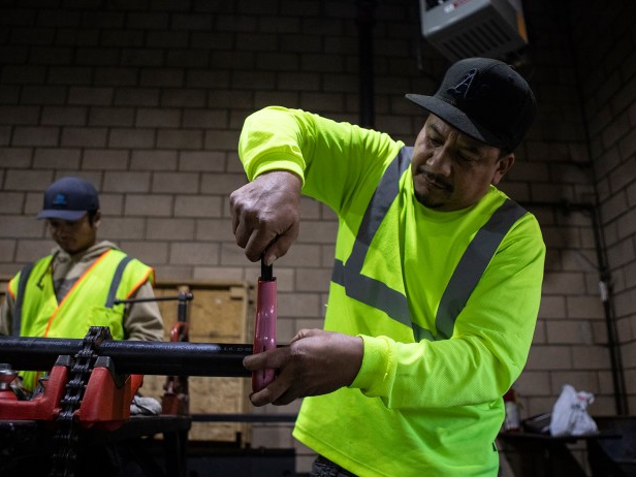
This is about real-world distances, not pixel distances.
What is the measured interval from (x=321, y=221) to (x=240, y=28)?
1927mm

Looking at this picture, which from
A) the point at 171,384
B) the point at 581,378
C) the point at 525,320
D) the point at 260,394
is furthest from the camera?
the point at 581,378

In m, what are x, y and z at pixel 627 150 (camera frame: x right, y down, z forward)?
(2.40, -0.68, 4.18)

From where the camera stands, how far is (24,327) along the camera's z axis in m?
2.69

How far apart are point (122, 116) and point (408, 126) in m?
2.40

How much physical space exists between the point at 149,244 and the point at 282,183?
11.8 ft

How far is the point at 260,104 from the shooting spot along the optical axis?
15.4ft

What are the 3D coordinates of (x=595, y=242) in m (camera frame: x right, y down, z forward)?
(2.30, 0.03, 4.47)

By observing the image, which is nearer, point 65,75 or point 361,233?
point 361,233

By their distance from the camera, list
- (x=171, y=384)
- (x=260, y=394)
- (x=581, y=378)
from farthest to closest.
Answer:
(x=581, y=378) → (x=171, y=384) → (x=260, y=394)

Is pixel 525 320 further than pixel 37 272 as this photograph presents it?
No

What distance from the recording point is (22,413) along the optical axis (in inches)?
40.4

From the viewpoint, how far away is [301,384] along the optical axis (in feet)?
2.93

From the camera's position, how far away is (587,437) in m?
3.29

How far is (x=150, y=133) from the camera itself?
4624 millimetres

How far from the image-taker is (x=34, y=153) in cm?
457

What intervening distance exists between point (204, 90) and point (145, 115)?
538 mm

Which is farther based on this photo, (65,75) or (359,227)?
(65,75)

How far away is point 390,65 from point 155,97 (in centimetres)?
204

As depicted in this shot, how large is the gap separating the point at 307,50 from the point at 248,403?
9.82 feet

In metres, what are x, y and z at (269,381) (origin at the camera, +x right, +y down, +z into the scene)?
(-0.08, 0.23, 0.90)

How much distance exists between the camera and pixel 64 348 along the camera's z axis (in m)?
1.08

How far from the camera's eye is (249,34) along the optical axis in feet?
16.0
